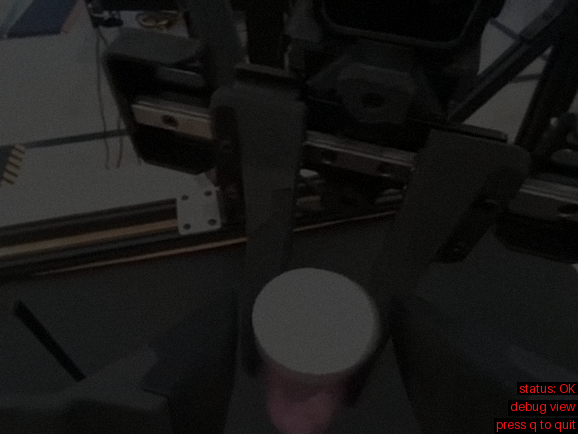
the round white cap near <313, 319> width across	2.8 centimeters
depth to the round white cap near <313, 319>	9.4 centimeters
